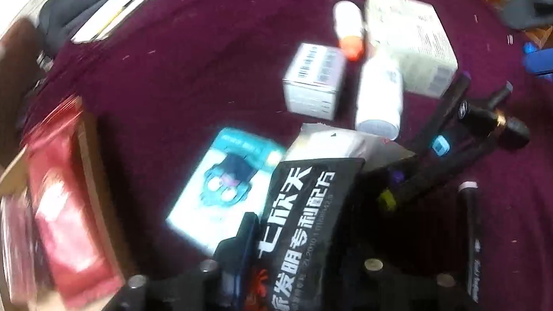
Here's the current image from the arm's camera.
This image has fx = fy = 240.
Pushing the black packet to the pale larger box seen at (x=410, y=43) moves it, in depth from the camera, farther
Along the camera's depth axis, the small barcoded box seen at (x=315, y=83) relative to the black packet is farther.
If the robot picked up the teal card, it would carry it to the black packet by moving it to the right in the frame.
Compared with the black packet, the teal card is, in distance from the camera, farther.
